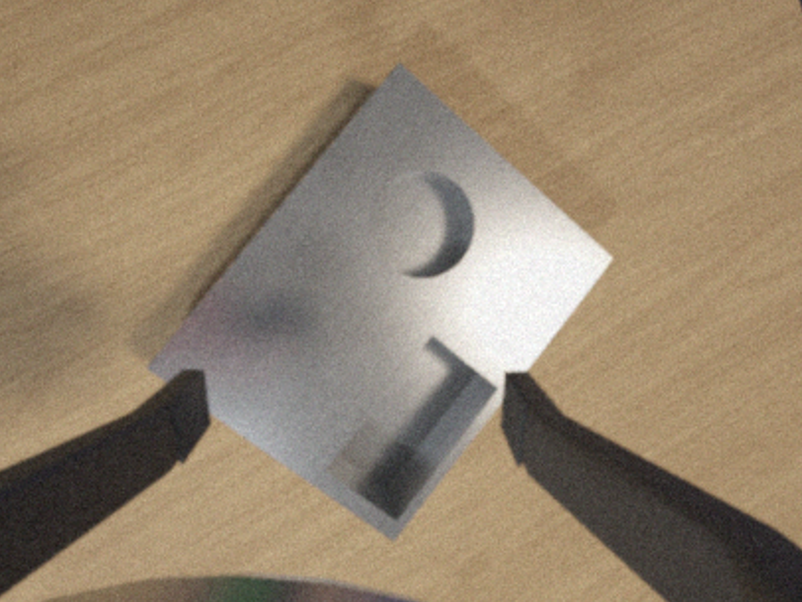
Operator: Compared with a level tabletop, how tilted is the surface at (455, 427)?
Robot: About 89 deg.
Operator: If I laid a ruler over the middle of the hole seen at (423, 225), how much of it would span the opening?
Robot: About 2 inches.
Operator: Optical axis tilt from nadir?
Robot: About 12 deg.
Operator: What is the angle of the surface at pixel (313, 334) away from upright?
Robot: About 90 deg.
